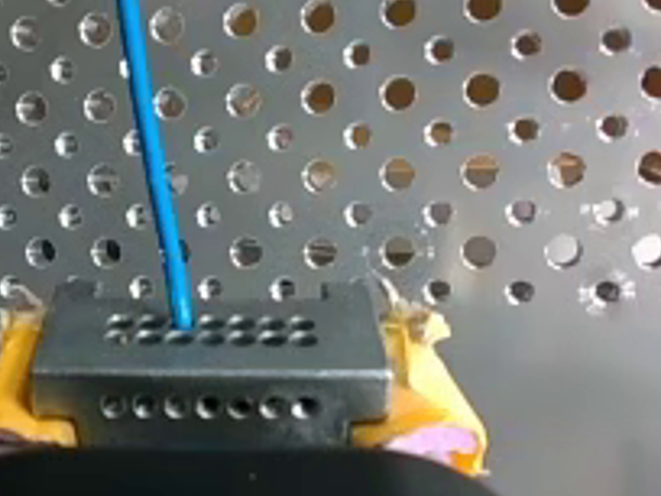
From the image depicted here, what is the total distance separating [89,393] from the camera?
11.3 centimetres

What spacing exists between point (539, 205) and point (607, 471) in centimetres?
7.5

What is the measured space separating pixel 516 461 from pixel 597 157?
8.6 cm

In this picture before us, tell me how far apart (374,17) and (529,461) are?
128mm

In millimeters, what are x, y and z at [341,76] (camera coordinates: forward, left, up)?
(260, -3, 45)

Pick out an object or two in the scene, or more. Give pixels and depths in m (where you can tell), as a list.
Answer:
- grey connector [205,384]: 0.113 m
- blue cable [150,98]

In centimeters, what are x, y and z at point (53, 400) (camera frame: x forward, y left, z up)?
(11.4, 3.3, -1.8)

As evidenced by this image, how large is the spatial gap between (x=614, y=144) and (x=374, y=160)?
60 millimetres

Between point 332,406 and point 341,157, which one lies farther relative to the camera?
point 341,157

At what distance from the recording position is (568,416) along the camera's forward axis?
0.898 feet

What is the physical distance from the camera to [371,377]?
0.379 ft

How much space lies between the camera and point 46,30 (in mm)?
266

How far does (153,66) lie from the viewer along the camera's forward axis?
0.263 m

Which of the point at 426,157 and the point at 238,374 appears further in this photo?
the point at 426,157

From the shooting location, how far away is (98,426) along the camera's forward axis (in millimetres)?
116

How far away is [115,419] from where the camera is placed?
11.6 centimetres

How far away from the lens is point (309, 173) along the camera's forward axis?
0.268 metres

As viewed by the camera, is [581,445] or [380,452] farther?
[581,445]
